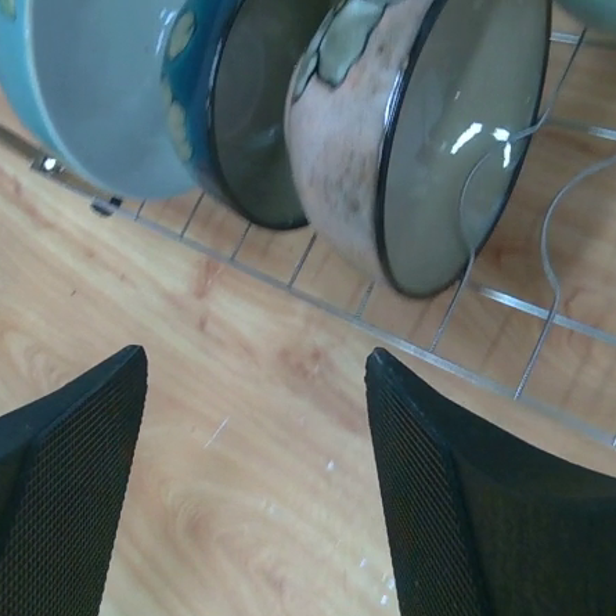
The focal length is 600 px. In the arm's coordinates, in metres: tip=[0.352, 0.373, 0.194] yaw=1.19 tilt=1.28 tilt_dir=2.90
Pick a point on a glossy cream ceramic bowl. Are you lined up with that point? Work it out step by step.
Glossy cream ceramic bowl: pixel (420, 69)
Spot straight below the gripper: (413, 437)
Offset right in the image ≈ 0.046 m
Offset up in the image ≈ 0.084 m
Image right, in the arm's axes = (cos(yaw), sin(yaw)) = (cos(1.19), sin(1.19)) = (0.372, 0.928)
Image up, in the arm's axes = (-sin(yaw), cos(yaw)) = (-0.928, 0.372)
Move = offset right × image right + offset up × image up = 0.046 × (0.372, 0.928) + 0.084 × (-0.928, 0.372) = (-0.061, 0.074) m
Target = tip + move = (0.352, 0.373) + (-0.061, 0.074) = (0.291, 0.447) m
Distance to move = √((-0.061)² + 0.074²) = 0.096 m
Lined up (within 0.02 m)? 0.096 ≥ 0.02, so no
